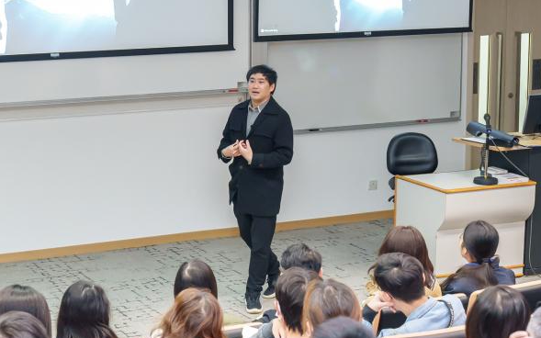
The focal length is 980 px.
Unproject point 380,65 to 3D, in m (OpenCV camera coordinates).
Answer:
(0.97, -0.91, 8.64)

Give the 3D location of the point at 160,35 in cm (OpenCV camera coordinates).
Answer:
(-86, -105, 761)

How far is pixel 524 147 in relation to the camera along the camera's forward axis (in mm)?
6904

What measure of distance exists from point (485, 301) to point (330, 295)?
1.69ft

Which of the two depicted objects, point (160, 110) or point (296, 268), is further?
point (160, 110)

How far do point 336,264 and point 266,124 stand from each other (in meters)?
1.61

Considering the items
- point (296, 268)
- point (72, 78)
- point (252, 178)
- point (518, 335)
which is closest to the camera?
point (518, 335)

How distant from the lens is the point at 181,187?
7.98 m

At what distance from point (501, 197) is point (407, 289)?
9.69 ft

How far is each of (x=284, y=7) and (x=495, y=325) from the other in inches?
200

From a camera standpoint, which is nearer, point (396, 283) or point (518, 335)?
point (518, 335)

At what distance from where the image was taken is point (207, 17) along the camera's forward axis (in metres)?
7.76

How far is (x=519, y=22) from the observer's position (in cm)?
943

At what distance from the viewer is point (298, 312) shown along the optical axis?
144 inches

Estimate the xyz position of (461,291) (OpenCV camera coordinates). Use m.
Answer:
(0.88, 0.56, 4.59)

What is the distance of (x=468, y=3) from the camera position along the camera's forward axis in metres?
8.74

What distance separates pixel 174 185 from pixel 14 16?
189cm

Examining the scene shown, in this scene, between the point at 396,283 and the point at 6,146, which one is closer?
the point at 396,283

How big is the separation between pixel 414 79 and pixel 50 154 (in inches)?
132

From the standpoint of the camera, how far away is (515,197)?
6883mm

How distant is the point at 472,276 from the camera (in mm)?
4633

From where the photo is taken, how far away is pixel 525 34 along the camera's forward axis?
31.1ft

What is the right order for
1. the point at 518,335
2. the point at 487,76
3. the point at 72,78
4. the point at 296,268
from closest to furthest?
the point at 518,335 < the point at 296,268 < the point at 72,78 < the point at 487,76
